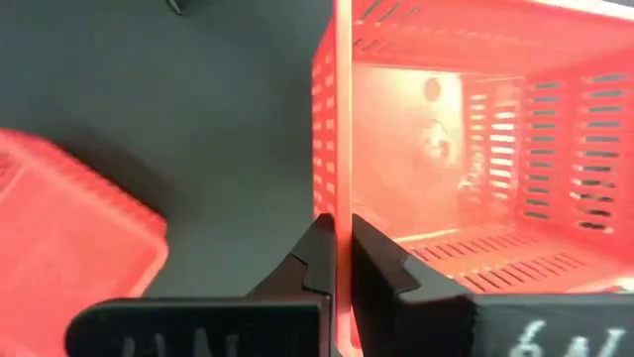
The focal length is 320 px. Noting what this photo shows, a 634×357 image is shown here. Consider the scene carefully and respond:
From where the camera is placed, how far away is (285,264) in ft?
0.231

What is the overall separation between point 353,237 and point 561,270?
16.5 centimetres

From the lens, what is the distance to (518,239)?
0.219 meters

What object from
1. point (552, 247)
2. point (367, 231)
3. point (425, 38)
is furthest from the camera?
point (552, 247)

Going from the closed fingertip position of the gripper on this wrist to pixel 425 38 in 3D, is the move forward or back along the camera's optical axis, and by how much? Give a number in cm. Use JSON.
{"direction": "forward", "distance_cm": 5.5}

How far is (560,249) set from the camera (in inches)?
8.06

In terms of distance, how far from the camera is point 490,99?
22.5cm

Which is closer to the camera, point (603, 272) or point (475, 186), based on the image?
point (603, 272)

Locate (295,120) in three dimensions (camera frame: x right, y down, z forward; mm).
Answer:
(-12, -38, 215)

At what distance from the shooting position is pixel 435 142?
0.725 feet

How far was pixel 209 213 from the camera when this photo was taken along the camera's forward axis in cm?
21.8

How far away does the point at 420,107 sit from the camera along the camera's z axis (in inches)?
8.42

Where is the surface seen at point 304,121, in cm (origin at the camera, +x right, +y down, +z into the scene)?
(-0.7, -3.8, 21.6)

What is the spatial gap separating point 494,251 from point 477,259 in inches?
0.69

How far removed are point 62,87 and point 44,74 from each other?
12 millimetres

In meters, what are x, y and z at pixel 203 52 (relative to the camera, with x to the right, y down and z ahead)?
(-0.070, -0.079, 0.202)

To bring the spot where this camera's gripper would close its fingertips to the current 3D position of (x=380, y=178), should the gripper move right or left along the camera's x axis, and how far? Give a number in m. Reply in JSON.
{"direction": "right", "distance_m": 0.033}

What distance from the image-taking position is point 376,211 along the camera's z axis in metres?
0.214

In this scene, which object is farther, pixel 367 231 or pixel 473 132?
pixel 473 132

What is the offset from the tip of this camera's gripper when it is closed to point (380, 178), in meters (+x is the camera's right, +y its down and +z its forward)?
(0.033, -0.018, 0.103)

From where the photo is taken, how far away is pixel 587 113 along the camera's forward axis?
198 mm

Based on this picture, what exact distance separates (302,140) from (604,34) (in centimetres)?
16.9

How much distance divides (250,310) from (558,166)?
0.251 m

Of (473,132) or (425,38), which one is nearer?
(425,38)

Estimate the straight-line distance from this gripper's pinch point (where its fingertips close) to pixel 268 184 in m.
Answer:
0.119

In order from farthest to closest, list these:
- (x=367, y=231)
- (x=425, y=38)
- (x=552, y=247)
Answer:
(x=552, y=247) > (x=425, y=38) > (x=367, y=231)

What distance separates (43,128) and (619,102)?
343 mm
